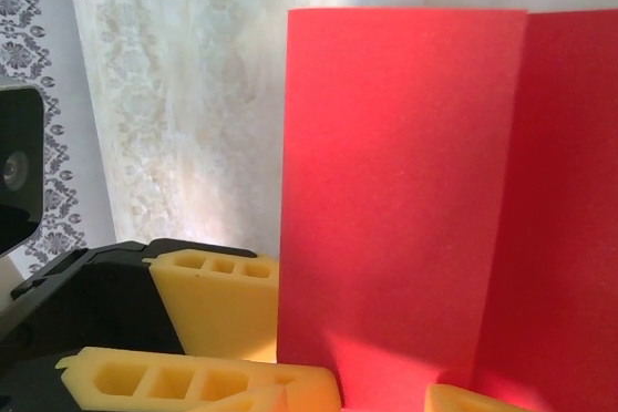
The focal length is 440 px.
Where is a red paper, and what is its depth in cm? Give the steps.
Pixel: (400, 94)
Edges: (389, 411), (407, 9)
Span in pixels = sqrt((407 - 389)^2 + (411 - 9)^2) = 402 px
Physical span: about 8.2 cm
Depth = focal length * physical span / span in pixels = 440 * 8.2 / 402 = 9.0 cm
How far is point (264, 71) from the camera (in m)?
0.17
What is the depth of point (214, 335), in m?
0.14
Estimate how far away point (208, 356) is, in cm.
13.8
